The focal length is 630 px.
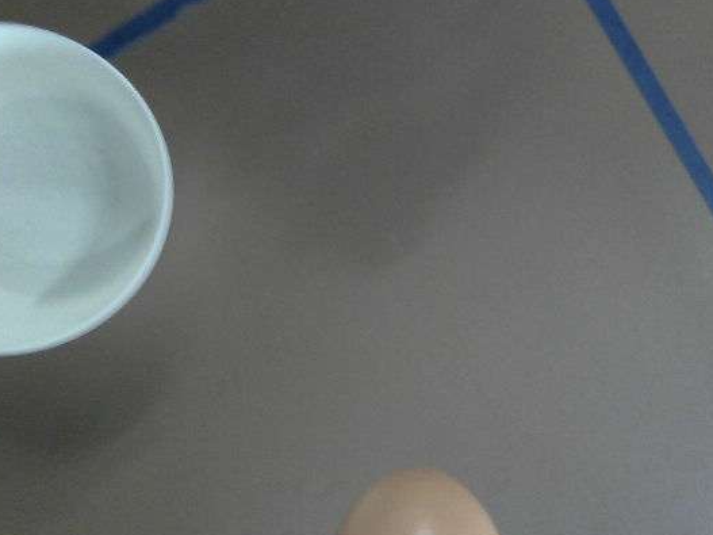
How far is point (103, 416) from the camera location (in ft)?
0.911

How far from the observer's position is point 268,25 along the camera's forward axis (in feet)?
0.888

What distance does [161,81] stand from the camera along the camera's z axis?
0.270 meters

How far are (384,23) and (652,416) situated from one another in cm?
21.4

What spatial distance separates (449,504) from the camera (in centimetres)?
15.3

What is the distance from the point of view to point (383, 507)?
0.155 m

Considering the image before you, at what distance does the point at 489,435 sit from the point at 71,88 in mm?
234

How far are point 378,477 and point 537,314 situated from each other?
0.104 metres

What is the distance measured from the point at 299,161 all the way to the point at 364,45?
5.7 centimetres

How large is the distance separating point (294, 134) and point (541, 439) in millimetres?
176

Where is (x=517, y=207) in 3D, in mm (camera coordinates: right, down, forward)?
(72, -26, 279)

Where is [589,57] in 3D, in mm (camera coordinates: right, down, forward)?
(103, -93, 277)

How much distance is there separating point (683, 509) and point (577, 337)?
0.322ft

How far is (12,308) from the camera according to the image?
0.874 feet

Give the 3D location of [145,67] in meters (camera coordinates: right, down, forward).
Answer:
(-0.089, -0.085, 0.269)

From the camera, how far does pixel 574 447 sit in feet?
0.937

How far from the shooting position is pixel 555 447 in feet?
0.935

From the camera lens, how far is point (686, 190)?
11.08 inches

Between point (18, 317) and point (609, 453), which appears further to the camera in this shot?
point (609, 453)
